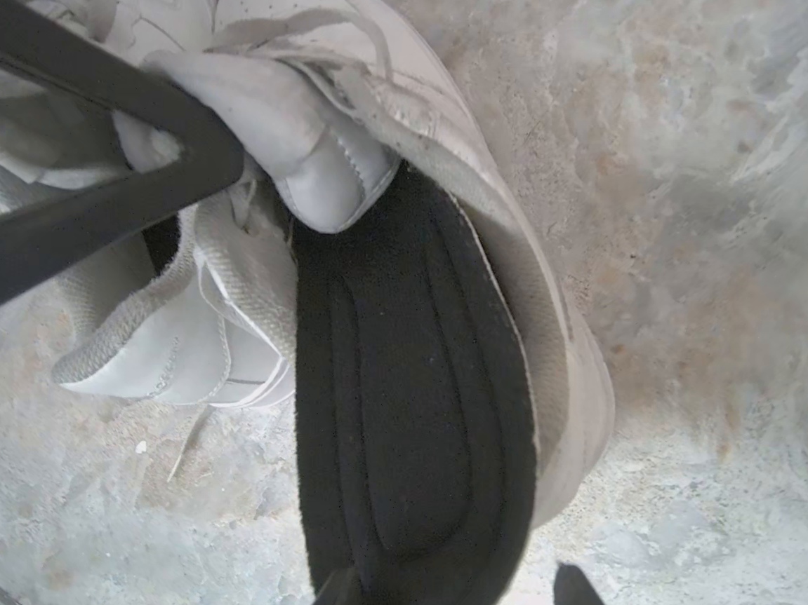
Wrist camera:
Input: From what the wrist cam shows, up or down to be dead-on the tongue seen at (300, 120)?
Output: Up
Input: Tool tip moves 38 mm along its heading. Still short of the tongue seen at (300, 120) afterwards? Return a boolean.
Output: True
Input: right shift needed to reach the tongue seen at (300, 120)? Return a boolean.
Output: False
